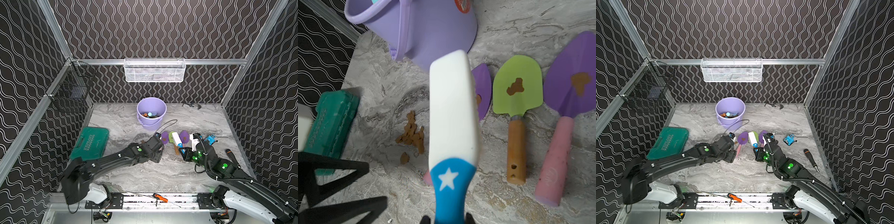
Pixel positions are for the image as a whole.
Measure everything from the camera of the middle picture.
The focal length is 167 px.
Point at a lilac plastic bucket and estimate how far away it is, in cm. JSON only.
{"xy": [435, 31], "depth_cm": 27.7}
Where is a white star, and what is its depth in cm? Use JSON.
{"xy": [447, 178], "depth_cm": 9.2}
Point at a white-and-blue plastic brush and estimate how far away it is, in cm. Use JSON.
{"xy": [452, 108], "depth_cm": 11.4}
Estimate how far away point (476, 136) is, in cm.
10.2
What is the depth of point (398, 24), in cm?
24.4
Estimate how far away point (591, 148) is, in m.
0.20
